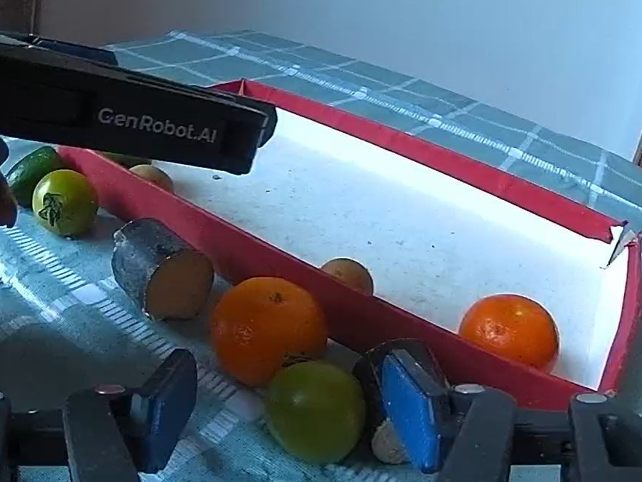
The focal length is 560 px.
The green tomato at (314, 400) — how wide is it in reality?
About 3.2 cm
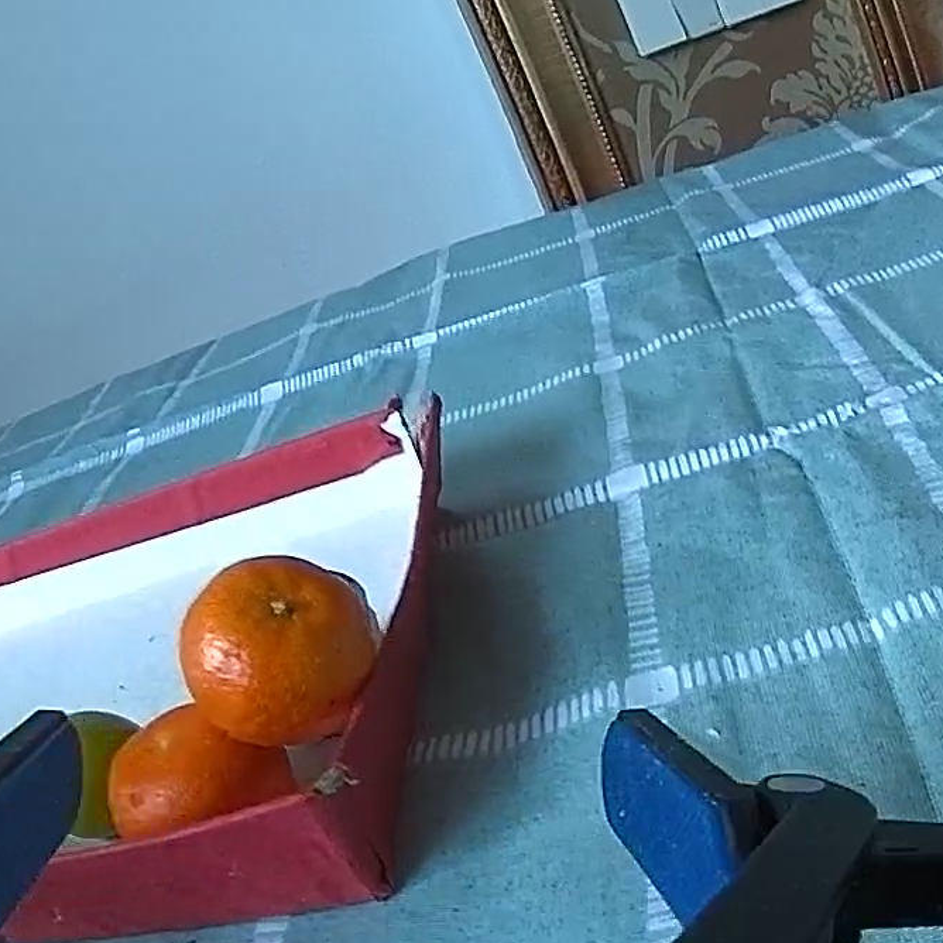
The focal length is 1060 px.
The orange at (280, 641) — how wide is it in reality?
About 4.2 cm
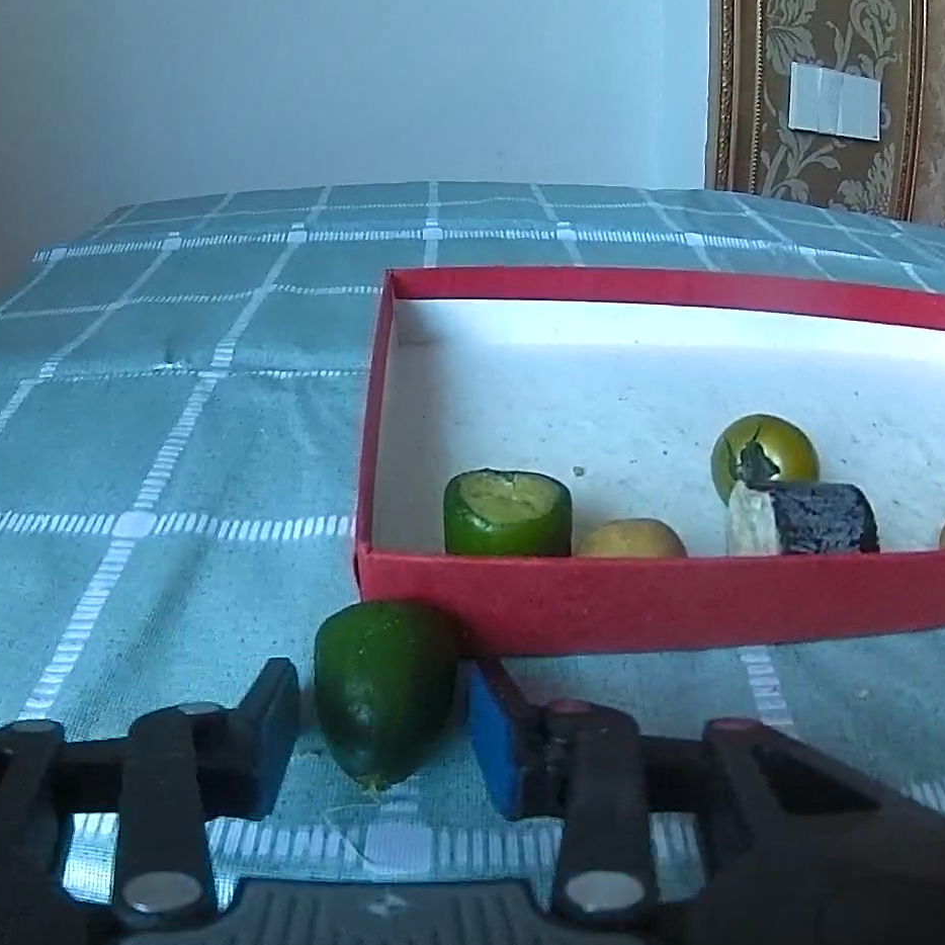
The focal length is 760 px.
The dark green fruit at (387, 657) — how wide is it in reality?
About 2.8 cm
